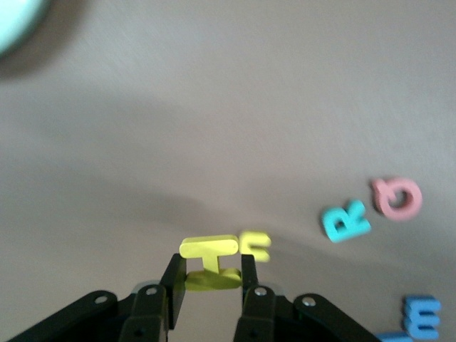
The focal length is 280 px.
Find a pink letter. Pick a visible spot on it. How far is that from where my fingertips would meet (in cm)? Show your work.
Where the fingertips would meet: at (212, 278), depth ~ 16.4 cm
Pink letter: at (387, 189), depth ~ 21.4 cm
Forward = object depth - fingertip depth = 21.4 - 16.4 = 5.0 cm
Right of the fingertips ~ 13.3 cm
Down from the fingertips ~ -5.0 cm
Total distance = sqrt(forward**2 + right**2 + down**2) = sqrt(5.0**2 + 13.3**2 + (-5.0)**2) = 15.1 cm
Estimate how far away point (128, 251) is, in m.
0.250
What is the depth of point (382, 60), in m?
0.204
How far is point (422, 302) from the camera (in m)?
0.229
